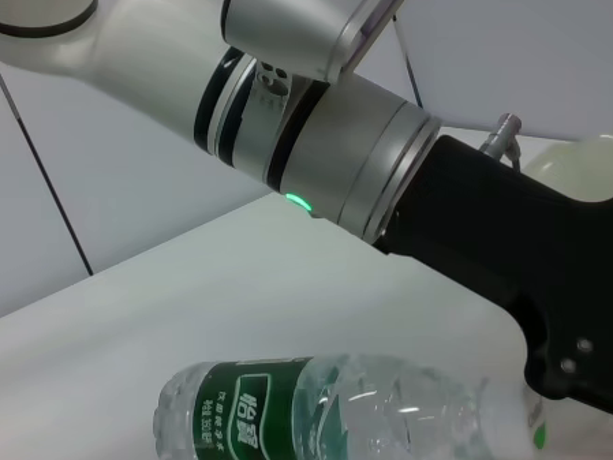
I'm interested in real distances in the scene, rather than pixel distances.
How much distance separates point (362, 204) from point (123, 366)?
33.8 cm

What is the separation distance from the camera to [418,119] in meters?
0.31

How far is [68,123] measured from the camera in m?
0.79

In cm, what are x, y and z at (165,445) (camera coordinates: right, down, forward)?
(-6.7, 10.3, 39.5)

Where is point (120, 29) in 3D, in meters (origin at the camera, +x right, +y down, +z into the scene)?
(-0.074, -0.080, 0.326)

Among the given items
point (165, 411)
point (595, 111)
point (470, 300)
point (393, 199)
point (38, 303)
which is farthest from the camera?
point (38, 303)

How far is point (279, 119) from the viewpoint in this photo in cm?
31.1

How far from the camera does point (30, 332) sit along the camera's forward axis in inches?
28.46

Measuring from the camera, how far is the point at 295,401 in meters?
0.36

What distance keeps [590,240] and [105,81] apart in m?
0.20

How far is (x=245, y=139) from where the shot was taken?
31.9 cm

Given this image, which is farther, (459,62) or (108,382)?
(459,62)

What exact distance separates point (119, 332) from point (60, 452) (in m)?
0.16

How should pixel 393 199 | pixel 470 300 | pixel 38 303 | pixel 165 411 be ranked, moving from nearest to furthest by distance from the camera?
1. pixel 393 199
2. pixel 165 411
3. pixel 470 300
4. pixel 38 303

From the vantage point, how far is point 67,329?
0.70m

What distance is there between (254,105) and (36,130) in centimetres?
52.8

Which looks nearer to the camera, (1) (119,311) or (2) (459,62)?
(1) (119,311)

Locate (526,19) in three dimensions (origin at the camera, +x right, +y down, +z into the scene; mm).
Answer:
(182, -175, 699)

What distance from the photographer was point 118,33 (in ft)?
1.07

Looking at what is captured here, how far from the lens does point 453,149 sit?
306 mm

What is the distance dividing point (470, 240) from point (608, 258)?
0.05 meters

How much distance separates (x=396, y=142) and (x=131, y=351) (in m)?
0.37

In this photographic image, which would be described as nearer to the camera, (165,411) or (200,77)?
(200,77)
